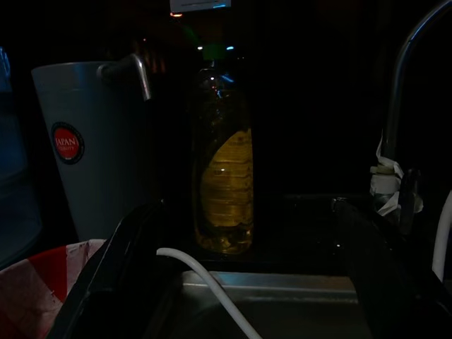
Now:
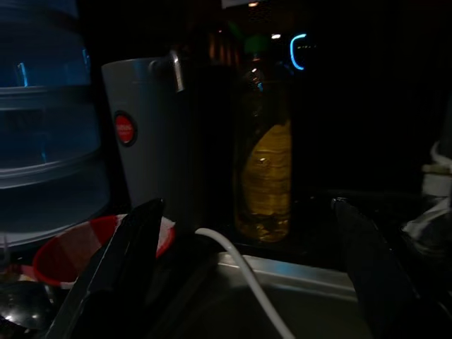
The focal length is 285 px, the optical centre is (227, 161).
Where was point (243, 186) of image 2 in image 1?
[203, 199]
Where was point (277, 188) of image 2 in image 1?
[241, 199]
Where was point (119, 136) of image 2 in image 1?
[58, 152]
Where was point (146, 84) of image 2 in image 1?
[93, 92]
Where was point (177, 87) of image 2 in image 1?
[145, 95]
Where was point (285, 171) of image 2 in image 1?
[248, 180]
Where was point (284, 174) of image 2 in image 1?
[247, 184]
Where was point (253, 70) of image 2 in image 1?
[212, 78]
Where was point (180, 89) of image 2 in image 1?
[147, 97]
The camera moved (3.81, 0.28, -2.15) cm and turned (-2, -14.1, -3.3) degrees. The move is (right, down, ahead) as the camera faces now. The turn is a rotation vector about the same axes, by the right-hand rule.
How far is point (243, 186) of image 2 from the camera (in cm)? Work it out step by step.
Match in image 1: (203, 199)
Lens distortion: small
With the camera's turn undone = (203, 199) rotated by (2, 14.1, 3.3) degrees = (272, 190)
Parallax in x = 272 - 243 = 29 px
Pixels from centre = 272 - 227 = 45 px
Depth = (focal length * move right - pixels from centre * move ahead) / parallax = (285 * 3.81 - 45 * (-2.15)) / 29 = (1085.85 - (-96.75)) / 29 = 1182.6 / 29 = 40.8 cm
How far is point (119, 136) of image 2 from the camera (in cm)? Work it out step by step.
Match in image 1: (58, 152)
Lens distortion: small
With the camera's turn undone = (58, 152) rotated by (2, 14.1, 3.3) degrees = (143, 137)
Parallax in x = 143 - 119 = 24 px
Pixels from centre = 143 - 227 = -84 px
Depth = (focal length * move right - pixels from centre * move ahead) / parallax = (285 * 3.81 - (-84) * (-2.15)) / 24 = (1085.85 - 180.6) / 24 = 905.25 / 24 = 37.7 cm
